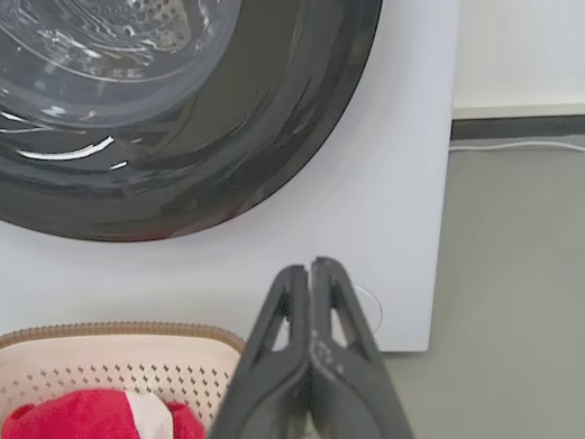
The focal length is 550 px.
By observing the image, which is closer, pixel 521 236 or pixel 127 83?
pixel 127 83

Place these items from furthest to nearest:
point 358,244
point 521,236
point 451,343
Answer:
point 521,236
point 451,343
point 358,244

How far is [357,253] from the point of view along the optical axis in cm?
52.9

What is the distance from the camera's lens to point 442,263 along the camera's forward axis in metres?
0.75

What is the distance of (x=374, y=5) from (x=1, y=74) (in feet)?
1.04

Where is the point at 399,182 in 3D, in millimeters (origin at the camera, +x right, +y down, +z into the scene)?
(93, -32, 475)

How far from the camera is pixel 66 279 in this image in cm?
58.5

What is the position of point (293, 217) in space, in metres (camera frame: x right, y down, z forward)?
(0.001, -0.002, 0.507)

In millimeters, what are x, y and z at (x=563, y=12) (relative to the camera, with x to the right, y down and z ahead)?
(437, -332, 852)

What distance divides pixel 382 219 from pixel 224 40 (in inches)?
8.46

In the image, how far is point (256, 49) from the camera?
38.0 centimetres

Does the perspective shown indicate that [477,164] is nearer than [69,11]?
No

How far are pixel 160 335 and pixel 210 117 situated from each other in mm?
221

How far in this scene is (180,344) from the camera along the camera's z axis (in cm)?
52.2

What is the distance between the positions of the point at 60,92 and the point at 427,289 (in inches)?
15.25

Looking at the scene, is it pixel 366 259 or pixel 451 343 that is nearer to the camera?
pixel 366 259

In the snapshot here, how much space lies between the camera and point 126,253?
55.3 cm

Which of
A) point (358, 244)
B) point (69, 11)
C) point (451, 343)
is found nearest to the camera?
point (69, 11)

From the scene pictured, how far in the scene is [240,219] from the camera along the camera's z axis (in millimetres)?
512

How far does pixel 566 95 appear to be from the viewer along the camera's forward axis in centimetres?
94.1

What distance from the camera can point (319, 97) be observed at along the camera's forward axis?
1.269 ft

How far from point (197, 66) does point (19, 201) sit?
0.20 meters

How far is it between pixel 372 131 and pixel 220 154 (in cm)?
12.5
